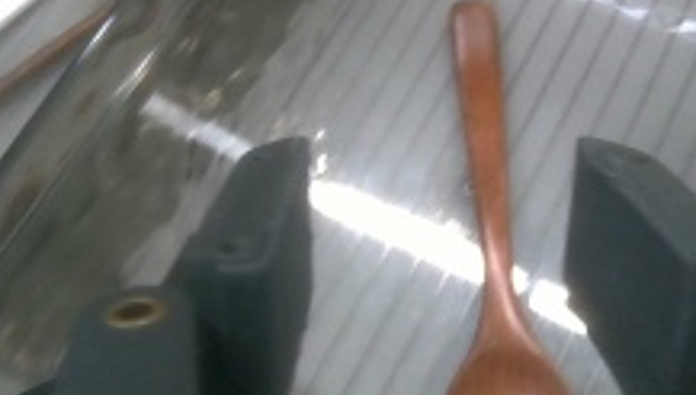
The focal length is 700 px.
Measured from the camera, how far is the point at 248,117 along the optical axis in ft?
0.797

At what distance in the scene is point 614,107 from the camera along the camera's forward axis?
8.83 inches

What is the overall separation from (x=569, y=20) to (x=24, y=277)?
18.7 cm

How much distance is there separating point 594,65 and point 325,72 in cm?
9.3

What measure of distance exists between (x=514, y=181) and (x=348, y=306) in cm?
6.6

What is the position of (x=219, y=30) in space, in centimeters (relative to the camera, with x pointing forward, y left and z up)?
(20.8, 3.8, 5.0)

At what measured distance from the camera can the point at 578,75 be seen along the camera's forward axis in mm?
229

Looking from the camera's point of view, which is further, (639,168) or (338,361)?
(338,361)

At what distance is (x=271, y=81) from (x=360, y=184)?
49mm

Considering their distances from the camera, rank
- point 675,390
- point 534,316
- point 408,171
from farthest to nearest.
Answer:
point 408,171, point 534,316, point 675,390

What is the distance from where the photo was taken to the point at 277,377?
7.8 cm

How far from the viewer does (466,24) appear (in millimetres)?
236

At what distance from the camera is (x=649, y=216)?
7.9 centimetres

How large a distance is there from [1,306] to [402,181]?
120mm

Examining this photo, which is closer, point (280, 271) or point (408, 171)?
point (280, 271)

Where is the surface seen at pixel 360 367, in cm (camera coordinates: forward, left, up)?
(21.4, -0.4, -5.1)

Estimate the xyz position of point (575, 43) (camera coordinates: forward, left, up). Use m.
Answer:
(0.233, -0.078, 0.053)

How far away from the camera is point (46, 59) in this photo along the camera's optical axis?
27.3cm

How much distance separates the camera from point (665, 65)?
0.225m

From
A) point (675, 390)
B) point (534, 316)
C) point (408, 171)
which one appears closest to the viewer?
point (675, 390)

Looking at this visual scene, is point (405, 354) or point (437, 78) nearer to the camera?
point (405, 354)

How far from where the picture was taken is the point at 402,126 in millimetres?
236
